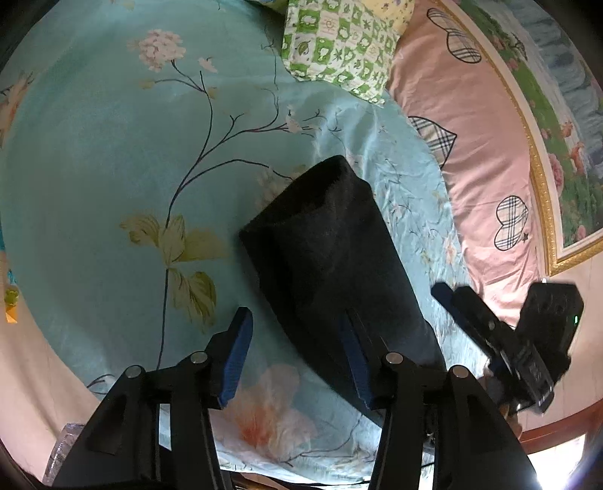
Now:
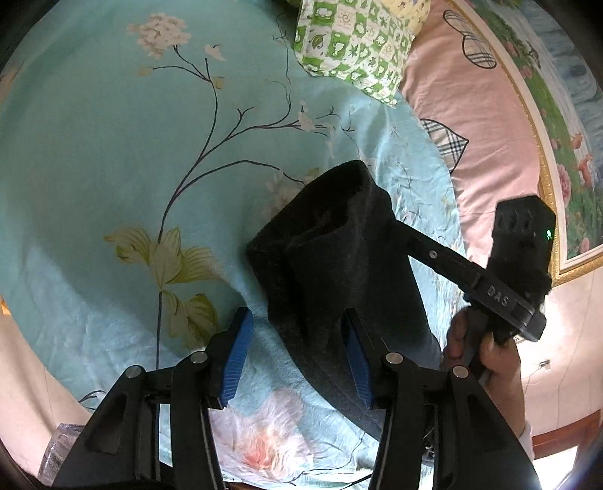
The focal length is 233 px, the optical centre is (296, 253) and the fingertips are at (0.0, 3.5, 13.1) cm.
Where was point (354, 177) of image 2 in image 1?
[333, 171]
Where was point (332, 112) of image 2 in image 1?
[318, 114]
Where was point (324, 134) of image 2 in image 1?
[310, 135]
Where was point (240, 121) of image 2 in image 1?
[232, 126]
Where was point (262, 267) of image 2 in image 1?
[254, 248]
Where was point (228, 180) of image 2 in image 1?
[223, 176]
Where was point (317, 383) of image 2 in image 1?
[313, 360]
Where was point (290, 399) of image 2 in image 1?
[286, 375]
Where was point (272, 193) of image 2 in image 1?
[262, 188]
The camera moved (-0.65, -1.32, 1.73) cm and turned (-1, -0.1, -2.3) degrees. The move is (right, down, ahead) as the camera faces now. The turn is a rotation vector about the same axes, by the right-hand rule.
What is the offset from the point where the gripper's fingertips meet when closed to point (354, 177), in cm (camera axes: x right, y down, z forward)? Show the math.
Same point in image 1: (333, 171)
Lens distortion: small
Without the rotation = (333, 171) rotated by (1, 0.1, 2.3) degrees = (337, 168)
Parallax in x = 337 - 354 = -17 px
Pixels from centre = 337 - 296 = 41 px
Depth = (focal length · move right - pixels from centre · move ahead) / parallax = (233 · (-0.65) - 41 · 1.73) / (-17) = (-151.45 - 70.93) / (-17) = -222.38 / (-17) = 13.1 cm
Right of the camera ≈ 3.5 cm
Down from the camera ≈ -4.6 cm
Offset = (right, down, depth) - fingertips = (3.5, -4.6, 13.1) - (0.0, 3.5, 13.1) = (3.5, -8.1, 0.0) cm
Is that point where the fingertips would close? no
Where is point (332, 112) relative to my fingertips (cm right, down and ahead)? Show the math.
Same point in image 1: (318, 114)
Lens distortion: too large to triangulate
Depth by eye ≈ 24.0 cm
Right of the camera ≈ 4.3 cm
Down from the camera ≈ -16.9 cm
Offset = (right, down, depth) - fingertips = (4.3, -16.9, 24.0) - (0.0, 3.5, 13.1) = (4.3, -20.4, 10.9) cm
Is that point where the fingertips would close? no
